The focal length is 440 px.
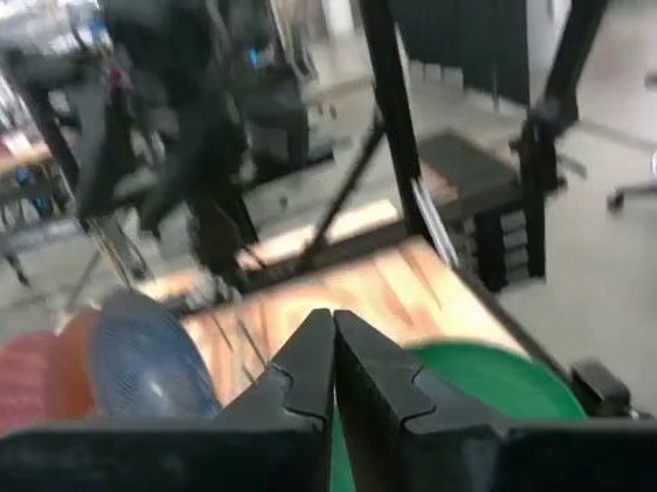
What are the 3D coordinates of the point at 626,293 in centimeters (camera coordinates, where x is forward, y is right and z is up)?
(173.6, 110.8, -17.7)

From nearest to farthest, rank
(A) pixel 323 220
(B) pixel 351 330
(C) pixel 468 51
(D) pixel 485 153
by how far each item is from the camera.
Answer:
(B) pixel 351 330, (A) pixel 323 220, (D) pixel 485 153, (C) pixel 468 51

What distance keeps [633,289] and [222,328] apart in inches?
65.35

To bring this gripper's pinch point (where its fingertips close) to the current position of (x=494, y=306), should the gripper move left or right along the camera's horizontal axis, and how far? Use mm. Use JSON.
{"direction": "right", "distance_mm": 229}

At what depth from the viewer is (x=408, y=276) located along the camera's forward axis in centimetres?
74.3

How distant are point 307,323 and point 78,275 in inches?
137.90

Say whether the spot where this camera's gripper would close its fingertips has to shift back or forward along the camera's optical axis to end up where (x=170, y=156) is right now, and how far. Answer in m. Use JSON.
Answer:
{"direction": "forward", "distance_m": 0.140}

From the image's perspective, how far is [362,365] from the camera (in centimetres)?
7.7

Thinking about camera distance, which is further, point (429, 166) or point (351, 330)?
point (429, 166)

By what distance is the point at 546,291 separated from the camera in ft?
6.03

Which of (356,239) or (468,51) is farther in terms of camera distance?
(468,51)

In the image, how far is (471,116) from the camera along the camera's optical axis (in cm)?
380.0

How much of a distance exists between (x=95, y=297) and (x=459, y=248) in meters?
2.60

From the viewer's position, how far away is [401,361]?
77mm

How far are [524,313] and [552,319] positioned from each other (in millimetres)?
94

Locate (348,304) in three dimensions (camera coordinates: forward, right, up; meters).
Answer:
(0.724, 0.031, -0.094)

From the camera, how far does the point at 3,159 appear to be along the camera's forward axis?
2272 mm

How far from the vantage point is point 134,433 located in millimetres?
33

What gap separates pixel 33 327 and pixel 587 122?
149.64 inches

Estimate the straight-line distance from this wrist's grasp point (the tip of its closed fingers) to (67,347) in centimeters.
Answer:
36.3

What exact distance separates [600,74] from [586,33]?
142.57 inches

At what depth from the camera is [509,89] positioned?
355.0cm

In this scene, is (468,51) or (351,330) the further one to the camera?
(468,51)

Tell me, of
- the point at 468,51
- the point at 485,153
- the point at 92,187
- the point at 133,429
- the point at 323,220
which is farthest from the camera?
the point at 468,51

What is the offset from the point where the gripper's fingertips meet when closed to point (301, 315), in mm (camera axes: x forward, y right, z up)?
(620, -46, -94)

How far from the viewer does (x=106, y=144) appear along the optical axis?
0.26 m

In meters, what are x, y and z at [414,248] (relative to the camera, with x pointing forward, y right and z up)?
(0.808, 0.151, -0.004)
